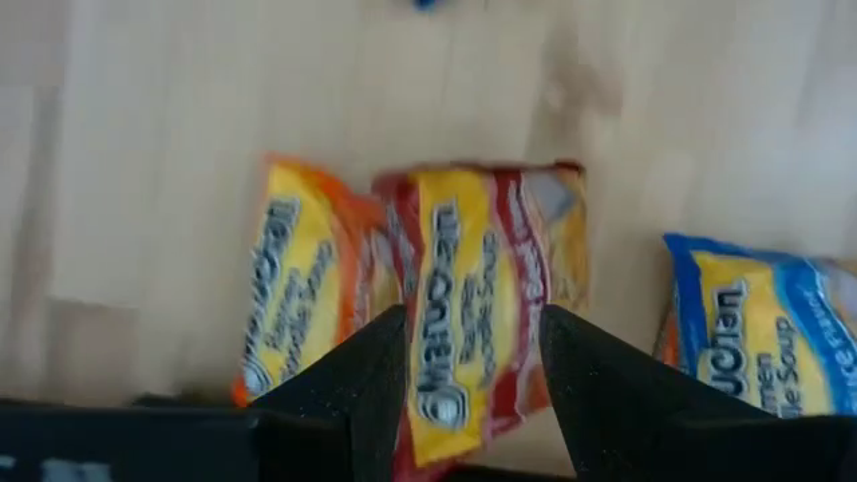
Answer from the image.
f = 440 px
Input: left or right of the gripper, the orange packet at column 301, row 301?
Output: left
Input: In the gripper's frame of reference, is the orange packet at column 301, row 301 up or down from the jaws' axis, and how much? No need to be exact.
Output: down 0.04 meters
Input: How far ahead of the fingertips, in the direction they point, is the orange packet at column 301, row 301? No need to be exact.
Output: 0.08 meters
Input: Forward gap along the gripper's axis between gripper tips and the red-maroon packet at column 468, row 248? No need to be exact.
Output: 0.07 meters
